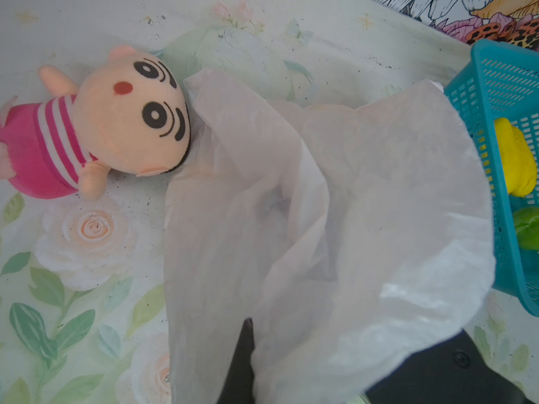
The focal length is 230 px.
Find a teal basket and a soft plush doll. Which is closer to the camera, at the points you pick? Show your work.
Teal basket: at (518, 84), depth ≈ 40.9 cm
Soft plush doll: at (112, 123), depth ≈ 20.4 cm
Depths: 20.4 < 40.9
Closer: soft plush doll
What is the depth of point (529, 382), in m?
0.383
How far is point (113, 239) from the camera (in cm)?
26.0
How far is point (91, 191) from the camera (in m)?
0.223
